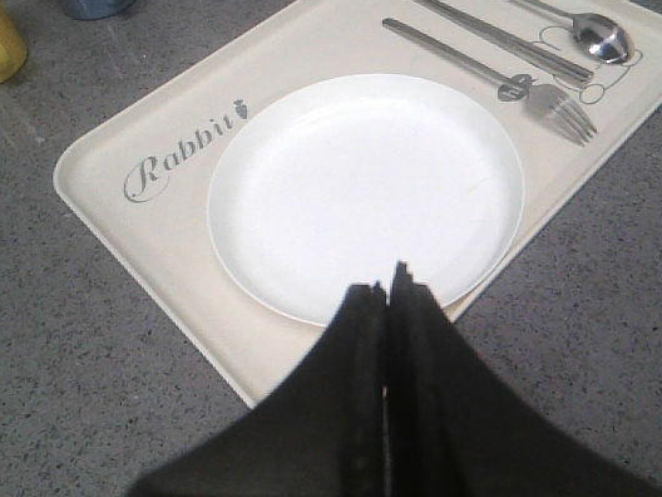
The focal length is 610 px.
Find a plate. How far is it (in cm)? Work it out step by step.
Location: (362, 172)
Endpoints: (209, 220), (522, 171)
Size in pixels = sqrt((522 - 209)**2 + (220 - 171)**2) = 317 px
Physical size ~ 18.2 cm
Distance = focal length * physical size / size in pixels = 610 * 18.2 / 317 = 35.0 cm
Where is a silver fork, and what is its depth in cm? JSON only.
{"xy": [549, 102], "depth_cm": 41.5}
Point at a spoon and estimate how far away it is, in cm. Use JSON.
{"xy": [603, 39], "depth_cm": 43.9}
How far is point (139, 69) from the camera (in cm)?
46.4
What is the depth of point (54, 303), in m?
0.346
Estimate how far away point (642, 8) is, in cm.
44.9
